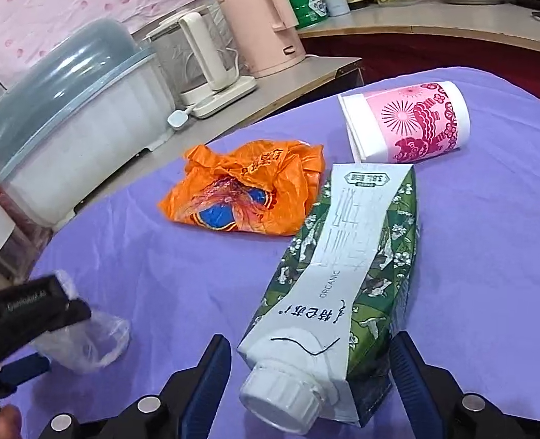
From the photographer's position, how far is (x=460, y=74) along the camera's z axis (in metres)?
0.301

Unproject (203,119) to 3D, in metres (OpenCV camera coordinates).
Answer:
(-0.133, -0.196, 0.599)

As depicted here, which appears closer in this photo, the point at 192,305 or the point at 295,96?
the point at 192,305

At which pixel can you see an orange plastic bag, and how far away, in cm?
(246, 193), 23.8 cm

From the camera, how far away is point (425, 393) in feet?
0.229

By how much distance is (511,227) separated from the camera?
0.143 m

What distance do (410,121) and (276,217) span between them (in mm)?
106

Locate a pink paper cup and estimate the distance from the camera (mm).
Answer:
[407, 123], 184 mm

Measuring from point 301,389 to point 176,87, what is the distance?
661 millimetres

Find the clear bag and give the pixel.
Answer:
(91, 338)

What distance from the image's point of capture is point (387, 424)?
0.102 metres

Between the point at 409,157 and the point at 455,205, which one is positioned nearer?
the point at 455,205

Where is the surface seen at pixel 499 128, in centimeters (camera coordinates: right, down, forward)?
(18.5, -8.3, 20.9)

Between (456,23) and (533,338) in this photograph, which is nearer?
(533,338)

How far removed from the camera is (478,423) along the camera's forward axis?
5.3cm

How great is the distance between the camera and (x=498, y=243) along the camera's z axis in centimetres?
14.0

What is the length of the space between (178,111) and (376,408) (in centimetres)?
59.8

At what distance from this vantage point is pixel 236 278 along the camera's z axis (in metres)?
0.197

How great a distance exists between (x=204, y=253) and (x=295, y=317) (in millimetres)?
132

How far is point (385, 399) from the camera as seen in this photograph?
110mm
